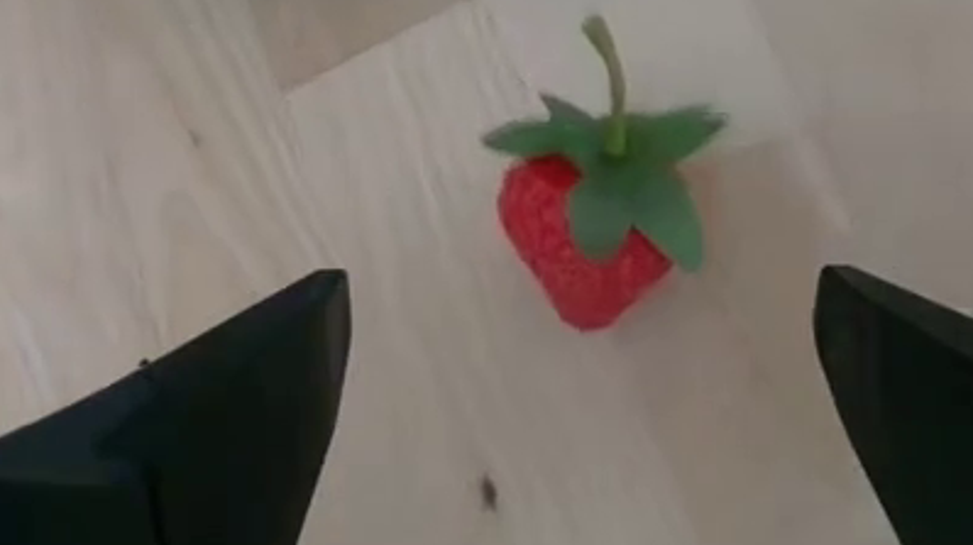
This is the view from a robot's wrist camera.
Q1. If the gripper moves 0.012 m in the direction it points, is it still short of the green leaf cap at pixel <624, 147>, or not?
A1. Yes

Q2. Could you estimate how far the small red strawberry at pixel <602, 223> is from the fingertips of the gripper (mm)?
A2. 16 mm

